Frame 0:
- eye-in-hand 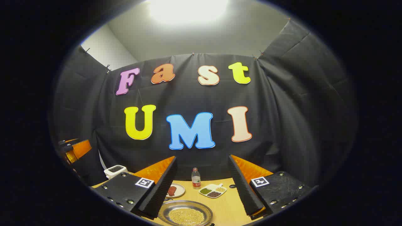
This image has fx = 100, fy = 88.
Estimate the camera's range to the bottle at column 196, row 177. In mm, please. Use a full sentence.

Along the camera's viewing axis, the bottle at column 196, row 177 is 548 mm out.

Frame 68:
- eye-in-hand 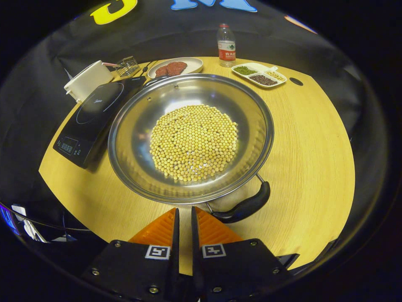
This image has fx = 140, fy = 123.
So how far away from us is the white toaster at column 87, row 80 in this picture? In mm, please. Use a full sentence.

From the viewpoint of this photo, the white toaster at column 87, row 80 is 322 mm away.

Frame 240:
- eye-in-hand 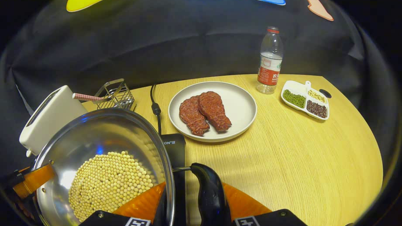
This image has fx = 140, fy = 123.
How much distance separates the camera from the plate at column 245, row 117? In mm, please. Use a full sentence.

The depth of the plate at column 245, row 117 is 318 mm.

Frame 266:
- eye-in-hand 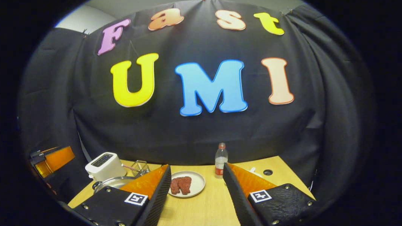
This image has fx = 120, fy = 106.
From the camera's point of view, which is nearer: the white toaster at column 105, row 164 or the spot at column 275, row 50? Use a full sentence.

Looking at the white toaster at column 105, row 164 and the spot at column 275, row 50, the camera sits closer to the white toaster at column 105, row 164.

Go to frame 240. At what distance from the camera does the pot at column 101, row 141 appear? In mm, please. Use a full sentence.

The camera sees the pot at column 101, row 141 at a depth of 193 mm.

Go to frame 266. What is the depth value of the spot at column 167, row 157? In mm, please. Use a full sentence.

In camera coordinates, the spot at column 167, row 157 has a depth of 669 mm.

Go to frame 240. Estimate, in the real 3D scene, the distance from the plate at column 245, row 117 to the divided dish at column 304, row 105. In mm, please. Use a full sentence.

The divided dish at column 304, row 105 lies at a distance from the plate at column 245, row 117 of about 189 mm.

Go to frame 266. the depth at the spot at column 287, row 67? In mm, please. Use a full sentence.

Judging by eye, the spot at column 287, row 67 is 529 mm from the camera.

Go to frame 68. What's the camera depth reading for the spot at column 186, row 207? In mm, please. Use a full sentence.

The spot at column 186, row 207 has a depth from the camera of 192 mm.

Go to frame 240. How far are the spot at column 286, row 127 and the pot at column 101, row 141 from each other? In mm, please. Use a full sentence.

A straight line from the spot at column 286, row 127 to the pot at column 101, row 141 would be 389 mm long.

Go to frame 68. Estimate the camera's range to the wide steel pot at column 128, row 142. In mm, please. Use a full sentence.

The estimated depth of the wide steel pot at column 128, row 142 from the camera is 218 mm.

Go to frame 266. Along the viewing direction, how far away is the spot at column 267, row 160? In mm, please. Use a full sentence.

Measured from the camera, the spot at column 267, row 160 is 599 mm away.

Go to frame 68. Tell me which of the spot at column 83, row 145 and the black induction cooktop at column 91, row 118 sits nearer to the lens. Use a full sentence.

In the depth comparison of the spot at column 83, row 145 and the black induction cooktop at column 91, row 118, the closer one is the spot at column 83, row 145.

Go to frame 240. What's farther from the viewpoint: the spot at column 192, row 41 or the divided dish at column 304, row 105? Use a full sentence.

Ranking the spot at column 192, row 41 and the divided dish at column 304, row 105 by depth, the farther comes out as the spot at column 192, row 41.

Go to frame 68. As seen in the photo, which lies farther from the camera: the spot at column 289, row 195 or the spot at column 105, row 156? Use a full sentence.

Between the spot at column 289, row 195 and the spot at column 105, row 156, the one lying at greater depth is the spot at column 105, row 156.

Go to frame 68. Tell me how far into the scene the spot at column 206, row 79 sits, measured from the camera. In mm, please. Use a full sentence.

The spot at column 206, row 79 sits 249 mm from the camera.

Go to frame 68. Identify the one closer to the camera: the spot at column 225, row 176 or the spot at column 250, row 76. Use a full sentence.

Of the spot at column 225, row 176 and the spot at column 250, row 76, nearest the camera position is the spot at column 225, row 176.

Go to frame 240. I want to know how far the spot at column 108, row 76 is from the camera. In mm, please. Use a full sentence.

Measured from the camera, the spot at column 108, row 76 is 424 mm away.

